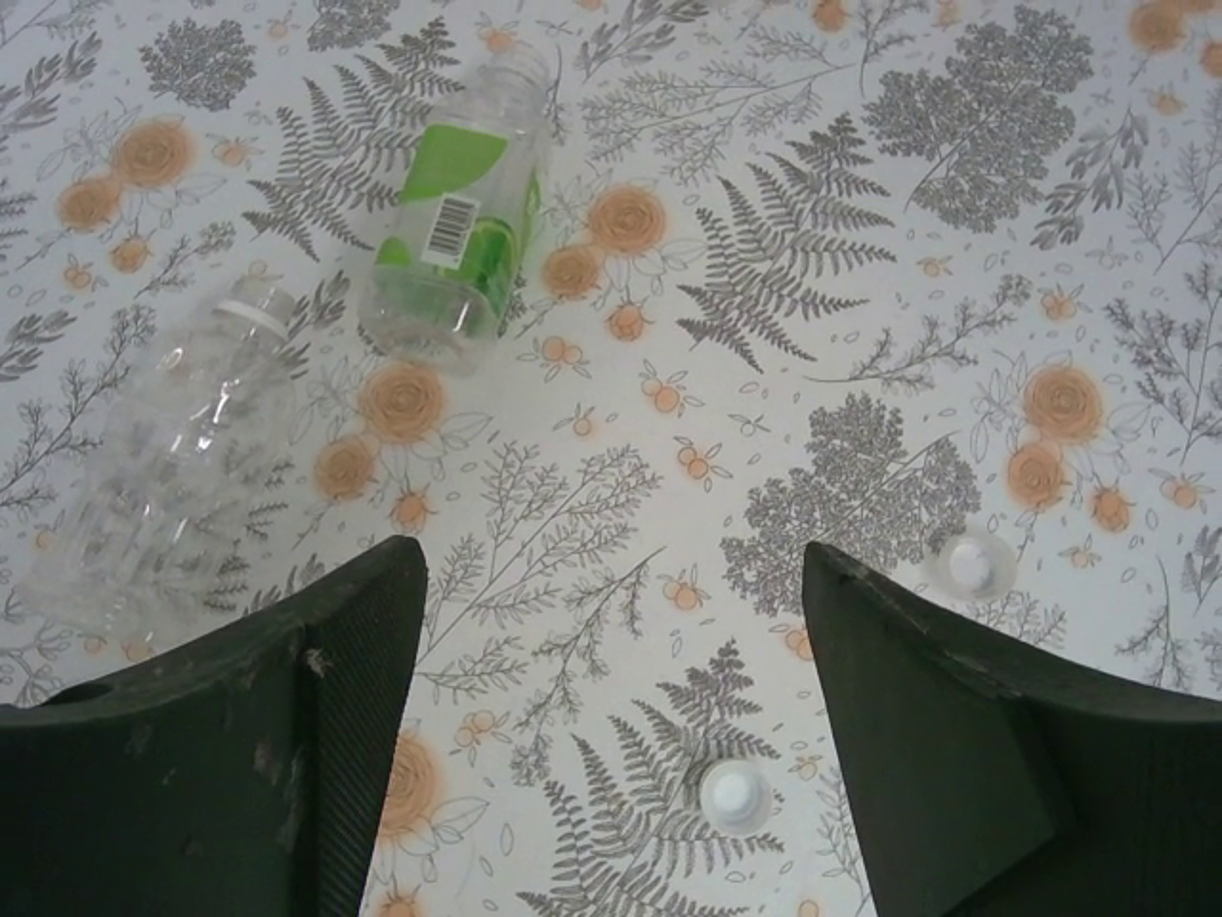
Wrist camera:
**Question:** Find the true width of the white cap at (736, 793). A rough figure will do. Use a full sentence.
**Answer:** For the white cap at (736, 793), the width is 3 cm.

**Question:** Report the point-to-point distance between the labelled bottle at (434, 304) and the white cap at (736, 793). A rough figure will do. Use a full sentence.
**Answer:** The distance separating the labelled bottle at (434, 304) and the white cap at (736, 793) is roughly 25 cm.

